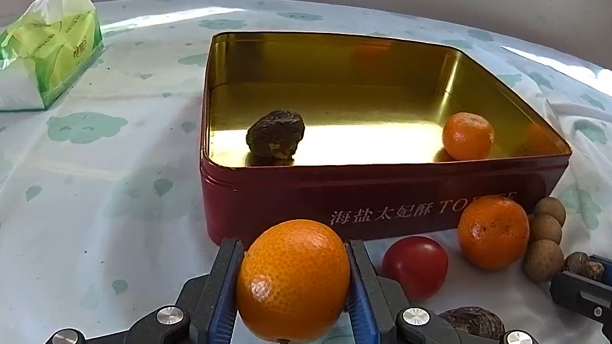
To stack the mandarin seen at 467,133 on top of the small orange seen at 294,274, which way across the picture must the mandarin seen at 467,133 be moved, left or right? -> left
Were the wrist camera rolled upside down about its lens axis, would the small orange seen at 294,274 show up to the right or left of the mandarin seen at 467,133? -> right
At a constant speed, which of the small orange seen at 294,274 or the dark wrinkled fruit seen at 275,136 would the camera reach later if heading straight for it? -> the dark wrinkled fruit
If the lens is focused on the mandarin seen at 467,133, should I tell the photographer to turn the focus nearer or farther to sharpen the small orange seen at 294,274? -> nearer
